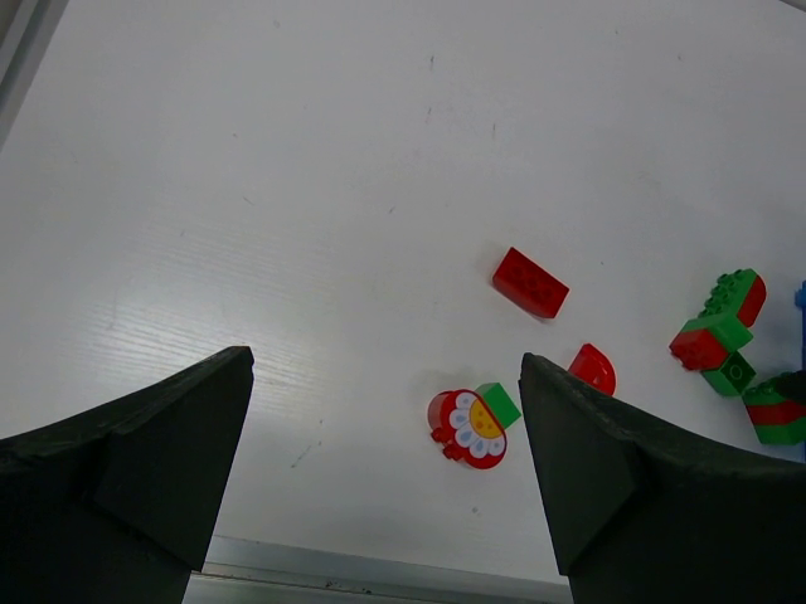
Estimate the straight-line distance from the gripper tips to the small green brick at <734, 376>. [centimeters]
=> 43.5
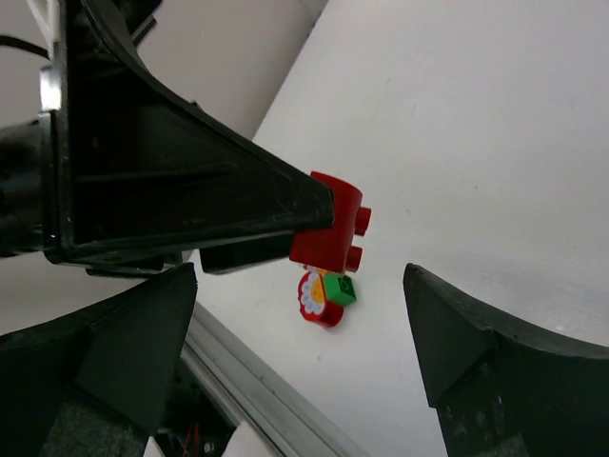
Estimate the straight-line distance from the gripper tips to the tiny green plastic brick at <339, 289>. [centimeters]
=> 26.3
